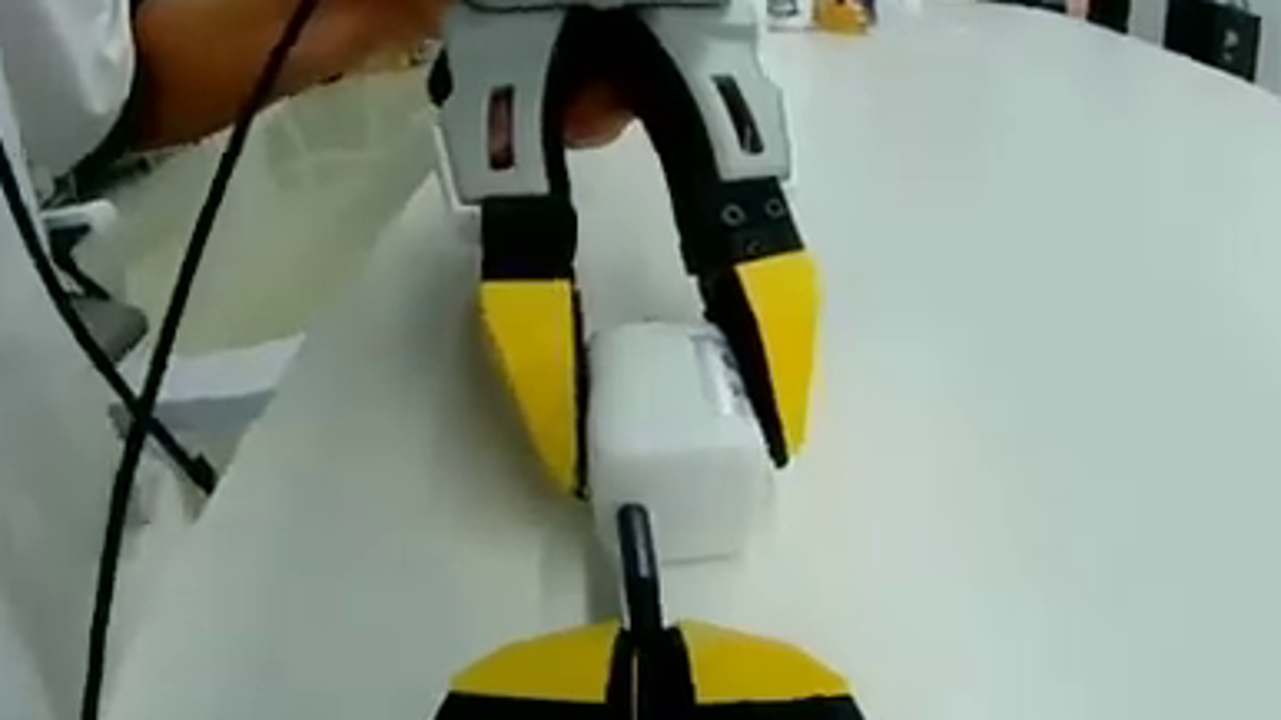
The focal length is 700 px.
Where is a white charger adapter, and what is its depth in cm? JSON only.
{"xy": [678, 446], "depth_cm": 13.8}
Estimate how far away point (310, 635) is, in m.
0.133
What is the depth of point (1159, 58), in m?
0.978
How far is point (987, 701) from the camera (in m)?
0.114
